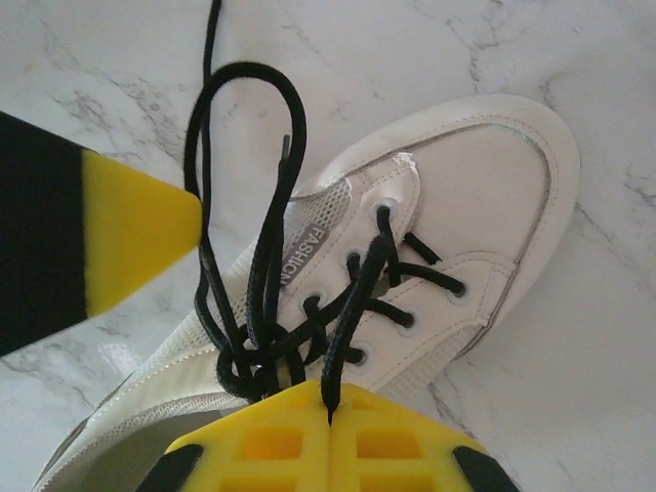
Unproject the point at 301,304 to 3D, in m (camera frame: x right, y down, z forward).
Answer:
(-0.008, 0.017, 0.121)

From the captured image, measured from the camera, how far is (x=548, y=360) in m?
0.171

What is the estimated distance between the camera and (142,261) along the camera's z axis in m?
0.090

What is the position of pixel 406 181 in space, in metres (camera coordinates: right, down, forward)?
(0.027, -0.023, 0.140)

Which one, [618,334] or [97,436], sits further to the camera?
[618,334]

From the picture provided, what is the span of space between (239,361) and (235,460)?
43 mm

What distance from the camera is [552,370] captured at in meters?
0.170

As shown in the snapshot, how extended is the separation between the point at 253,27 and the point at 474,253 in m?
0.163

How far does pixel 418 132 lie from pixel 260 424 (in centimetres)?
11.6

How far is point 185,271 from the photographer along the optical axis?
0.192m

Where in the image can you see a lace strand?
[354,308]

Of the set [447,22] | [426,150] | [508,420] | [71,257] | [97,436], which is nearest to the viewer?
[71,257]

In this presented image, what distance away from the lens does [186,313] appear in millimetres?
189

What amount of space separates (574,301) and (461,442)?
13.7 cm

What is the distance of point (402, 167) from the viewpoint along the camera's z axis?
5.63 inches

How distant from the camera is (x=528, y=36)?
7.52 inches

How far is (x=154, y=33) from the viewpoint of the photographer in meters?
0.212

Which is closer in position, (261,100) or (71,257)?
(71,257)
